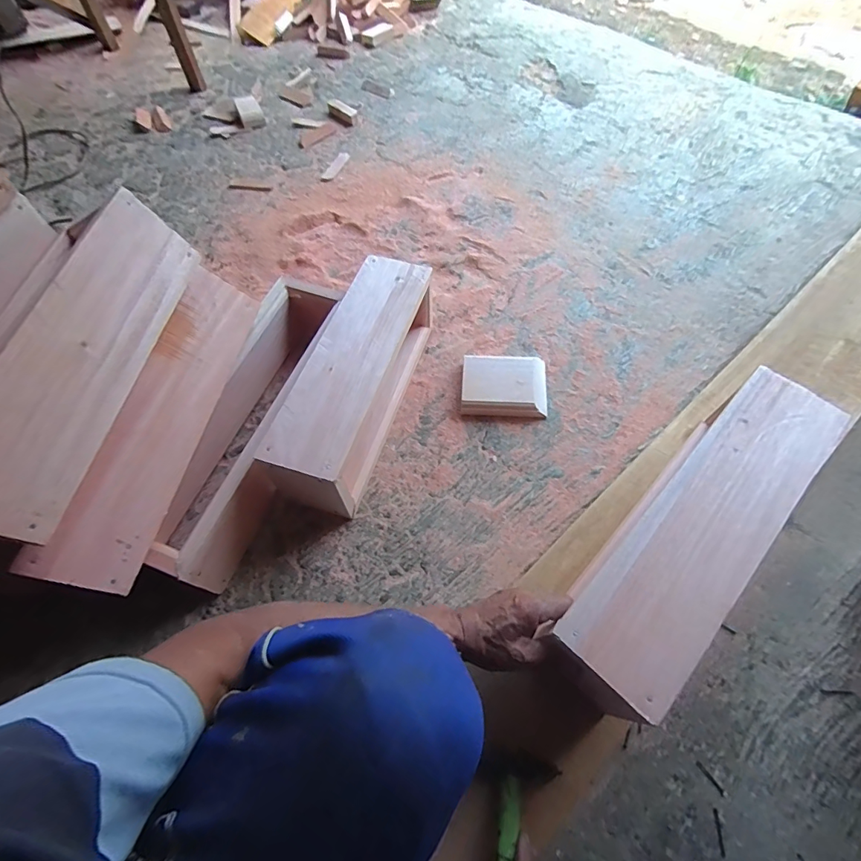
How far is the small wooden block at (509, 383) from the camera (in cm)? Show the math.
Edges: (460, 388), (547, 388)
Physical size: about 14.5 cm
Size in the image = 547 - 460 = 87 px
Focal length: about 450 px
Distance = focal length * physical size / size in the image = 450 * 14.5 / 87 = 75.0 cm
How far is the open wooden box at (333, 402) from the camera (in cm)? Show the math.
Edges: (398, 260), (298, 500)
Physical size: about 40.5 cm
Size in the image = sqrt((398 - 298)^2 + (500 - 260)^2) = 260 px
Distance = focal length * physical size / size in the image = 450 * 40.5 / 260 = 70.1 cm
